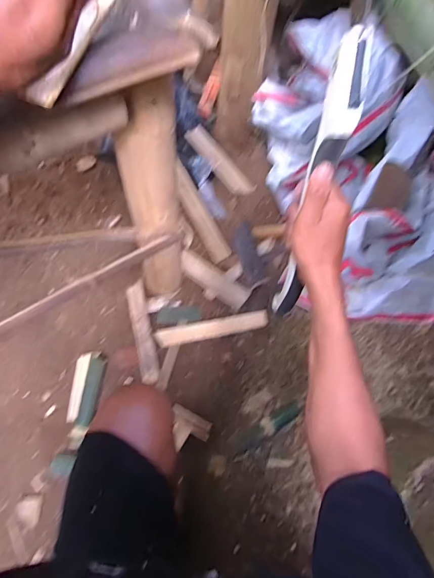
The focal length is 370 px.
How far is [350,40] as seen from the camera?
0.30 meters

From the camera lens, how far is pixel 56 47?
0.24 metres

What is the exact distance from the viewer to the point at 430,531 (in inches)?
20.16

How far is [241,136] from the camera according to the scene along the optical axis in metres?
1.03

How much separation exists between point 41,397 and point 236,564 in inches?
21.47

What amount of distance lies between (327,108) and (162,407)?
1.407 ft

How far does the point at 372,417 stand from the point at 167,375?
0.56m

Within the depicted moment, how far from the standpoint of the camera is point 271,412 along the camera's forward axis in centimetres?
83.4

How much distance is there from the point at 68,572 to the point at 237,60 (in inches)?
39.97

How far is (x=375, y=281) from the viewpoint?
916 mm

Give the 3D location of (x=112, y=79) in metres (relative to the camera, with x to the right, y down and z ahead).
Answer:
(-0.090, -0.181, 0.316)

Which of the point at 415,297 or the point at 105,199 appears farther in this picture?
the point at 105,199

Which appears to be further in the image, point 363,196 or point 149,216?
point 363,196

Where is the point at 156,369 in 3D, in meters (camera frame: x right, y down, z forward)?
(-0.143, 0.190, 0.863)

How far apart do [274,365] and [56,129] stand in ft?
2.22

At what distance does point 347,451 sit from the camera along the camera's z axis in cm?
37.7

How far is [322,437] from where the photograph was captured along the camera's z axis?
39.3cm

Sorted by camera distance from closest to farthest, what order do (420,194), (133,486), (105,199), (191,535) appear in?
(133,486)
(191,535)
(420,194)
(105,199)

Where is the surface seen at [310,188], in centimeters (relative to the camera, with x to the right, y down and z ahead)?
(9.5, -10.1, 36.9)

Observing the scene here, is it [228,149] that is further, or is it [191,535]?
[228,149]

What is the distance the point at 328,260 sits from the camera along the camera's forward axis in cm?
38.7

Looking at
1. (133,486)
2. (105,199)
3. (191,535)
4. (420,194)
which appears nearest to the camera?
(133,486)

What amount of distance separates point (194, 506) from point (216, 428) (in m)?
0.16
